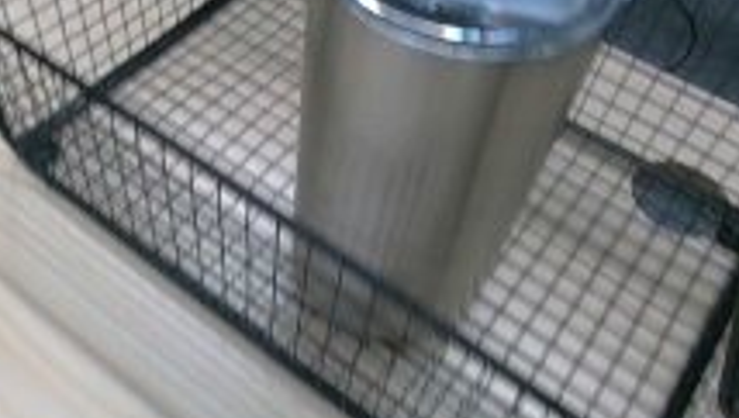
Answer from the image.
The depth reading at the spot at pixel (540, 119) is 0.23 m.
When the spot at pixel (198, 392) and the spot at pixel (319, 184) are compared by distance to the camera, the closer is the spot at pixel (319, 184).
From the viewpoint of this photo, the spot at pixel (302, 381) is 0.31 m away.
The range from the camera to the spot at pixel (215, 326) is 0.32 m.
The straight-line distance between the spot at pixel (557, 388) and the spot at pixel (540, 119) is 0.14 m.
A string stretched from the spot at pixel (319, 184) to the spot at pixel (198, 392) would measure 0.11 m.
